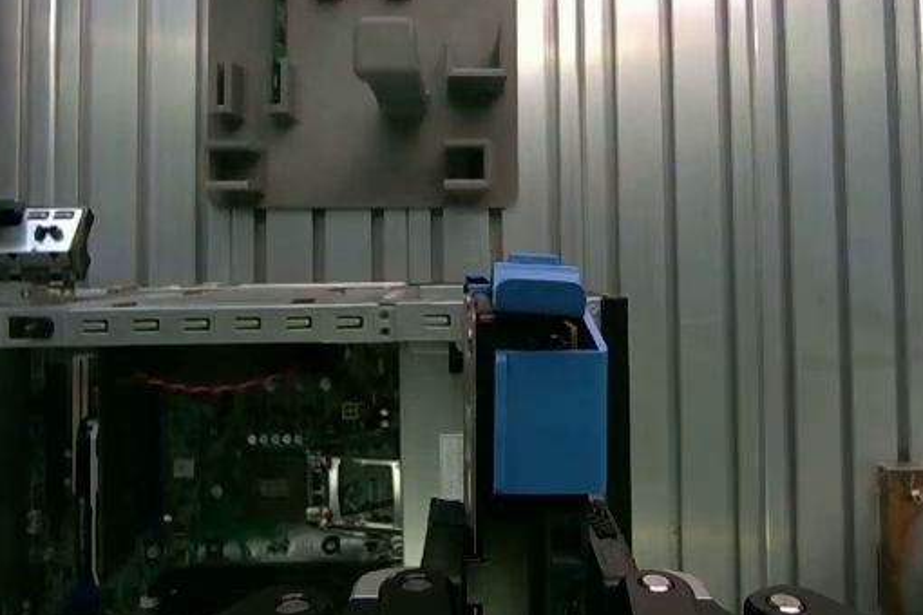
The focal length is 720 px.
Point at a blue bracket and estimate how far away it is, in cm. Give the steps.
Pixel: (547, 391)
Endpoints: (495, 383), (606, 368)
Size in the image = √((606 − 495)² + (383 − 368)²) = 112 px
Physical size ≈ 2.0 cm
Depth = focal length × physical size / size in the image = 720 × 2.0 / 112 = 12.9 cm
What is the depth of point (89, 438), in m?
0.389
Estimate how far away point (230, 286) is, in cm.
45.8
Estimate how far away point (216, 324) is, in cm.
30.7
